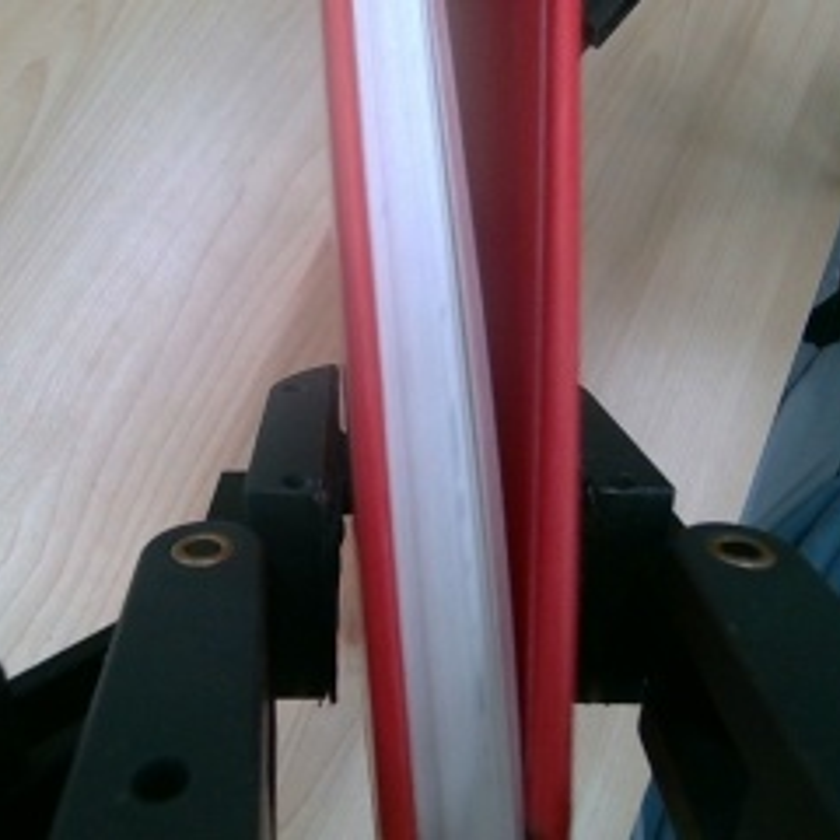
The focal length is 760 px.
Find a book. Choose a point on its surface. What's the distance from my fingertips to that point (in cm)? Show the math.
Where the fingertips would meet: pixel (414, 433), depth ≈ 11.2 cm
Book: pixel (453, 306), depth ≈ 6.7 cm
Forward = object depth - fingertip depth = 6.7 - 11.2 = -4.5 cm
Right of the fingertips ≈ 0.0 cm
Down from the fingertips ≈ -1.2 cm
Total distance = √(forward² + right² + down²) = √((-4.5)² + 0.0² + (-1.2)²) = 4.7 cm
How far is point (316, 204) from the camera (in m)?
0.318
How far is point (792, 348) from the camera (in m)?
0.357
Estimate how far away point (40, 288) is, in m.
0.285
